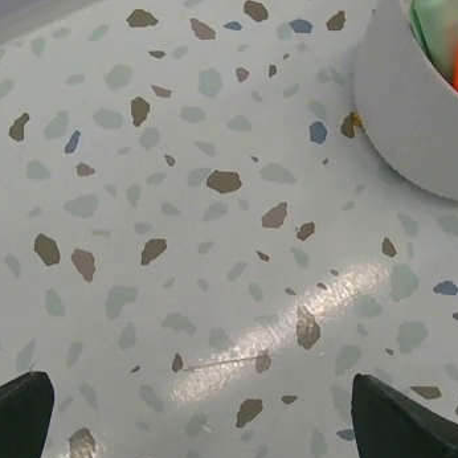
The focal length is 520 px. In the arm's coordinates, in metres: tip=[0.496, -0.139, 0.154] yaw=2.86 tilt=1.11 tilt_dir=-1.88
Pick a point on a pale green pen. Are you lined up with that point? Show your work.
Pale green pen: pixel (436, 4)
Where the gripper would land if lowered vertically: (195, 410)
Offset right in the image ~ 0.097 m
Offset up in the image ~ 0.160 m
Image right, in the arm's axes = (cos(yaw), sin(yaw)) = (cos(2.86), sin(2.86)) = (-0.961, 0.278)
Image up, in the arm's axes = (-sin(yaw), cos(yaw)) = (-0.278, -0.961)
Move = offset right * image right + offset up * image up = 0.097 * (-0.961, 0.278) + 0.160 * (-0.278, -0.961) = (-0.138, -0.127) m
Goal = tip + move = (0.496, -0.139) + (-0.138, -0.127) = (0.358, -0.266) m
Distance to move = sqrt((-0.138)**2 + (-0.127)**2) = 0.188 m
Lined up (within 0.02 m)? 0.188 >= 0.02, so no
